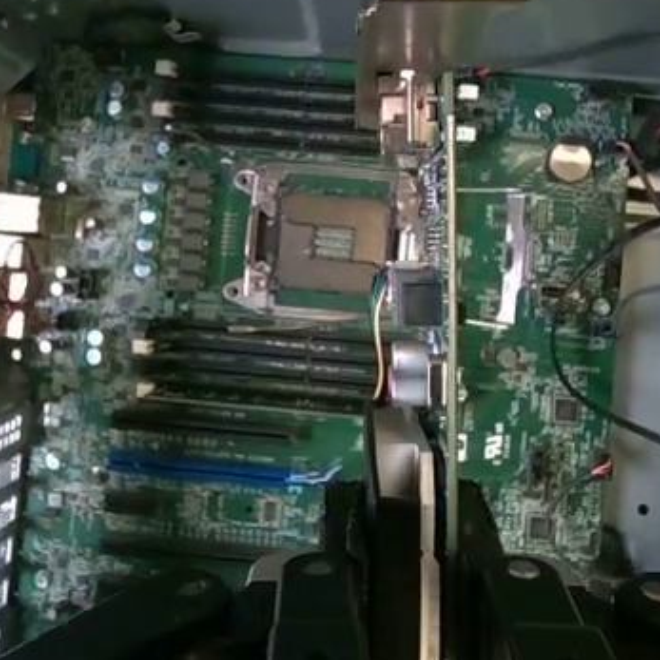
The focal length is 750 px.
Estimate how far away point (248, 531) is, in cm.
36.9
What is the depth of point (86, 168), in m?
0.380
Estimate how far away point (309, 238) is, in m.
0.371
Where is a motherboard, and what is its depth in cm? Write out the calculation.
Pixel: (217, 248)
Endpoints: (35, 341), (613, 333)
Apparent span = √((613 − 35)² + (341 − 333)²) = 578 px
Actual span ≈ 28.5 cm
Distance from the camera = focal length × actual span / apparent span = 750 × 28.5 / 578 = 37.0 cm
